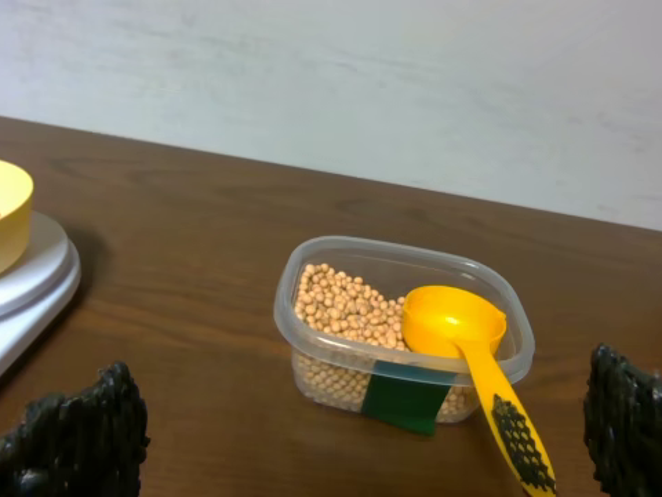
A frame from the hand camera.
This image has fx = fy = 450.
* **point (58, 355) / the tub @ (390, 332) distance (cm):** 21.5
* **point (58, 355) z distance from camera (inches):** 11.7
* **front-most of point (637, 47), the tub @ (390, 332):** tub @ (390, 332)
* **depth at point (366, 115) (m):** 0.578
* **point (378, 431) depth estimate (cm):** 28.0
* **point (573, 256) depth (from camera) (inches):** 20.5
